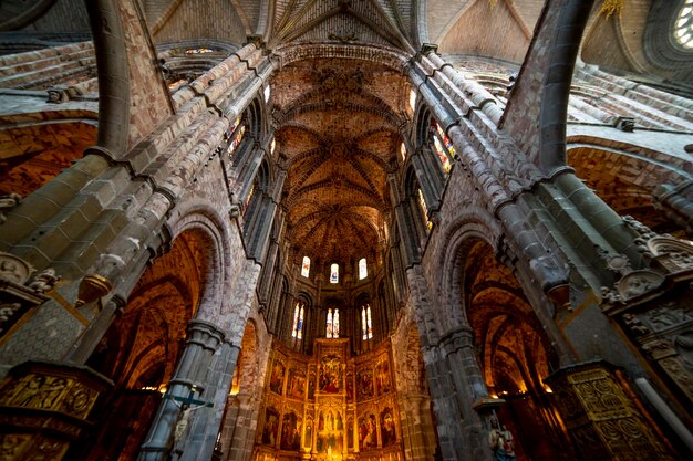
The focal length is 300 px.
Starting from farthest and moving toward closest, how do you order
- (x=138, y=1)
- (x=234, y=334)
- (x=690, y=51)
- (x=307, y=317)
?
(x=307, y=317) → (x=690, y=51) → (x=234, y=334) → (x=138, y=1)

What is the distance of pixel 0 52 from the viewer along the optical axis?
11.4m

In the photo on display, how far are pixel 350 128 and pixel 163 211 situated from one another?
14.3 metres

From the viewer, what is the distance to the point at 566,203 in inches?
177

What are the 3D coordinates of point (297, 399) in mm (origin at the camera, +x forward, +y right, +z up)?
(15406, -2571, -8841)

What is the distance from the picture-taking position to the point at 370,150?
59.3 ft

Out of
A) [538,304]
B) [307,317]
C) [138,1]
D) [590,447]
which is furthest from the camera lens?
[307,317]

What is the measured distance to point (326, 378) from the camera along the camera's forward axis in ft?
54.7

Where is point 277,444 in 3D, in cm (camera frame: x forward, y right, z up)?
(1341, -314, -976)

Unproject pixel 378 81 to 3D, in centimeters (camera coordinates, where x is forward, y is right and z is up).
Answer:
(1556, 166, 788)

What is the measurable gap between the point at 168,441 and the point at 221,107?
25.6ft

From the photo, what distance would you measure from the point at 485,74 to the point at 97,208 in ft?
48.6

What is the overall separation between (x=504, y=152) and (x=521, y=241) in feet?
7.58

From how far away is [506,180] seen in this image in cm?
560

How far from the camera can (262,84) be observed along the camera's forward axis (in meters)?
11.6

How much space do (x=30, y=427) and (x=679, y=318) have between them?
5.98 m

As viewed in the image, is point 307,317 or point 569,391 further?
point 307,317

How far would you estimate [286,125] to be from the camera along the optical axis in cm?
1616

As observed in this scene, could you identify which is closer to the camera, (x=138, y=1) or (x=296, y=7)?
(x=138, y=1)

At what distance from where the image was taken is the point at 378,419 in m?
14.4

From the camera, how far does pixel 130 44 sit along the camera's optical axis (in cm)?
532

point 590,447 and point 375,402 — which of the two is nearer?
point 590,447

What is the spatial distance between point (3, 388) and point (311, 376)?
51.6 ft
